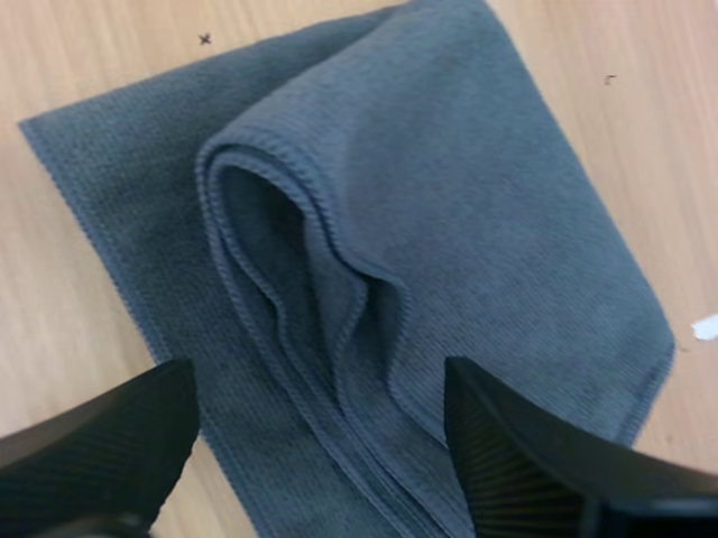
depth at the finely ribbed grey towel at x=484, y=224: 16.8 cm.
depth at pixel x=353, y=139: 12.2 cm.
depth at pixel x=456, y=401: 10.6 cm.
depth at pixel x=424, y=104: 15.0 cm.
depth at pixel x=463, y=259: 16.4 cm.
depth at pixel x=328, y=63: 12.7 cm.
